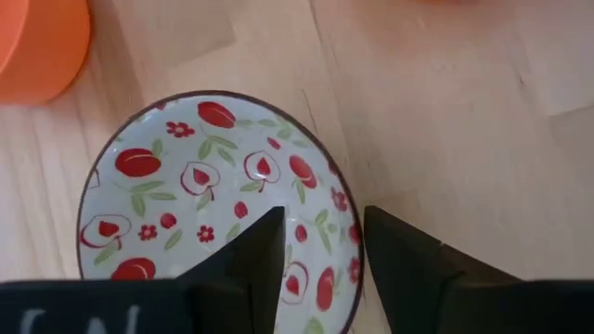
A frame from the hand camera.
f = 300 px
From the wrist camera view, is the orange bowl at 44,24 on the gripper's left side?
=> yes
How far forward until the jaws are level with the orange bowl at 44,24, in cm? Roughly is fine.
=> Roughly 7 centimeters.
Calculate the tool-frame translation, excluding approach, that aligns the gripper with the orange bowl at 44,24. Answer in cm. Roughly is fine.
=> Left 14 centimeters, up 7 centimeters.
